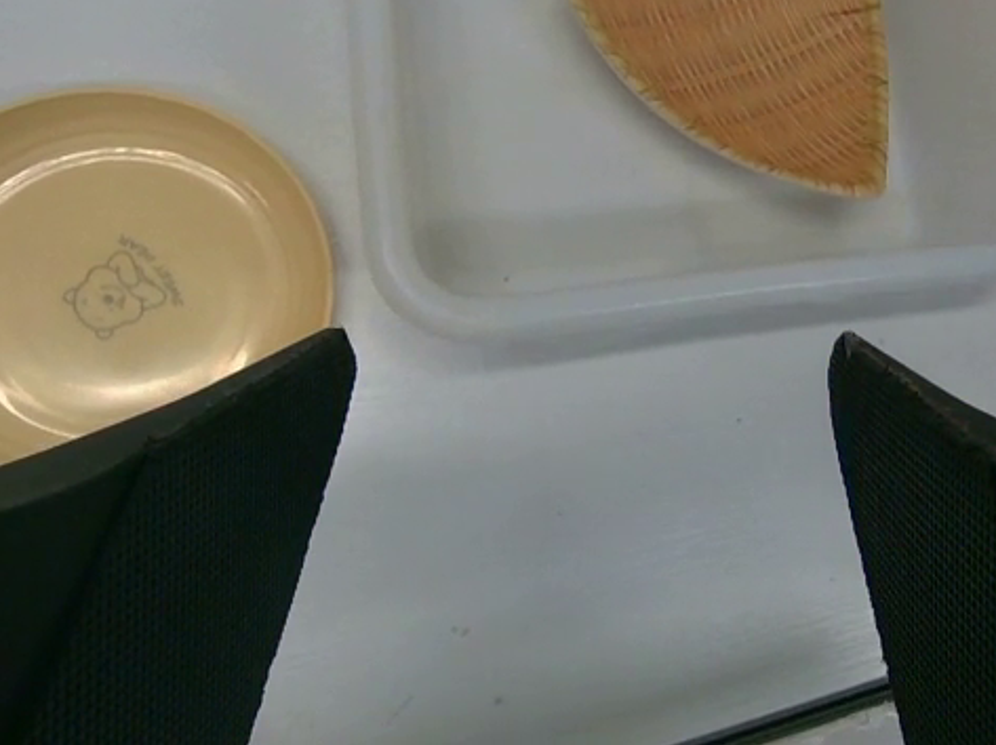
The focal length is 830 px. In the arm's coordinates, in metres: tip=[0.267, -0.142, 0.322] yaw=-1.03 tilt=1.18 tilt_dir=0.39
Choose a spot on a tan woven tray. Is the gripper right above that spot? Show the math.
Tan woven tray: pixel (729, 3)
Spot straight below the gripper: (410, 431)
Error right in the picture ≈ 0.171 m
Error up in the picture ≈ 0.266 m
Picture right, in the arm's axes = (cos(yaw), sin(yaw)) = (cos(-1.03), sin(-1.03)) = (0.515, -0.857)
Picture up, in the arm's axes = (-sin(yaw), cos(yaw)) = (0.857, 0.515)
Move = error right * picture right + error up * picture up = 0.171 * (0.515, -0.857) + 0.266 * (0.857, 0.515) = (0.316, -0.010) m
Goal = tip + move = (0.267, -0.142) + (0.316, -0.010) = (0.583, -0.152) m
Length of the move = sqrt(0.316^2 + (-0.010)^2) = 0.316 m
Lined up (within 0.02 m)? 0.316 >= 0.02, so no
